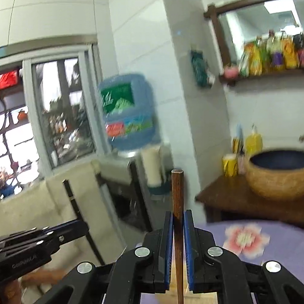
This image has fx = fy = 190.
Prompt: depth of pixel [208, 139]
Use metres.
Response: About 0.985 metres.

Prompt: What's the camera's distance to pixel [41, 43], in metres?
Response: Around 0.821 metres.

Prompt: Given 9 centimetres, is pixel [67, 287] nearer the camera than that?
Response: Yes

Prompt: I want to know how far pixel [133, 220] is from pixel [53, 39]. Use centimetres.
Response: That's roughly 122.7 centimetres.

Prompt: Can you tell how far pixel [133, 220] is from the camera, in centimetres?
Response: About 109.5 centimetres.

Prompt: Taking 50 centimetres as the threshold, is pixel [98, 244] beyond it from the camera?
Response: Yes

